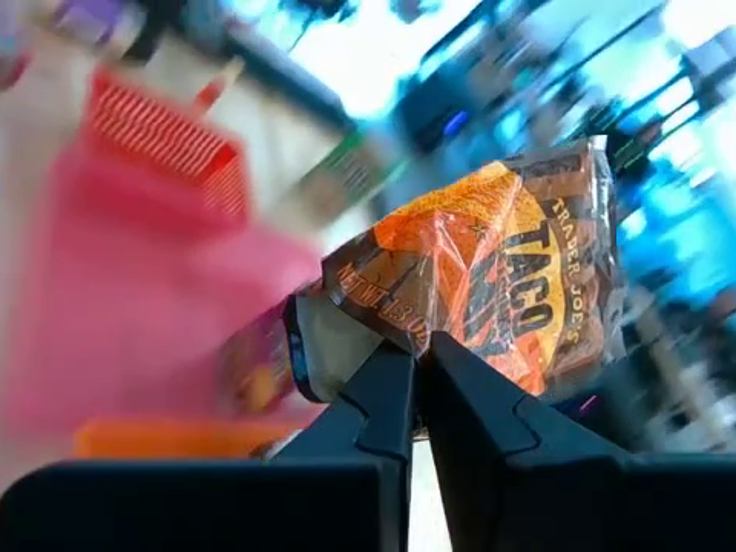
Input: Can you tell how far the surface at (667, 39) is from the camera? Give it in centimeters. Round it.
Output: About 264 centimeters.
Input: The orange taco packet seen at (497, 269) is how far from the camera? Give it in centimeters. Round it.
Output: About 13 centimeters.
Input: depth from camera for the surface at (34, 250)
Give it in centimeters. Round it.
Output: About 36 centimeters.
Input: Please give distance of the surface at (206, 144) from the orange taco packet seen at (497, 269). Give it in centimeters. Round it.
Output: About 45 centimeters.
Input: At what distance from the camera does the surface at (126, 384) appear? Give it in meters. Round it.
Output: About 0.36 meters.
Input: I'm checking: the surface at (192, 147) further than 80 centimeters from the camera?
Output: No.
